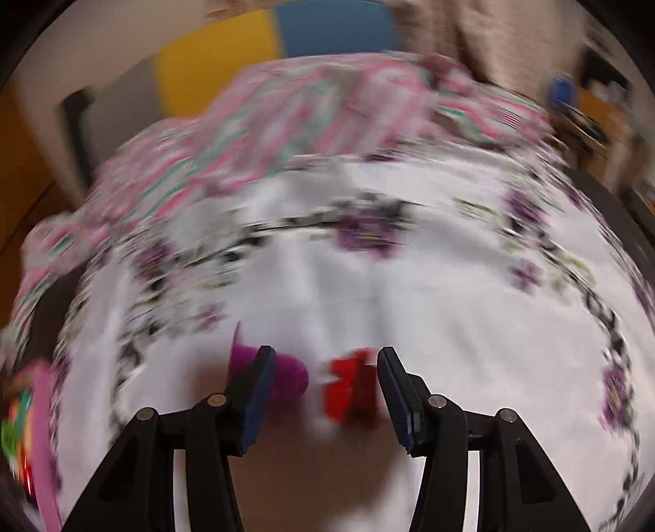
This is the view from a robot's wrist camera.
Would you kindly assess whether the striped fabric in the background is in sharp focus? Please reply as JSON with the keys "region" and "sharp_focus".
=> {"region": "striped fabric in the background", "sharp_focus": false}
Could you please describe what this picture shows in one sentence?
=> A black two-fingered gripper reaches over a white cloth with purple flowers, where a red object and a magenta object lie near its fingertips, with pink striped fabric bunched up behind.
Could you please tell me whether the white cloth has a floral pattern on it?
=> Yes, it does.
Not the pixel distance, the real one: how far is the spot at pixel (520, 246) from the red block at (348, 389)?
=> 185 mm
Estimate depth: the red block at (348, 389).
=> 134 mm
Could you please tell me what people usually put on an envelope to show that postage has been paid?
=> A postage stamp.
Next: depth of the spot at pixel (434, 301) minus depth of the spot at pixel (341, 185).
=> -60 mm
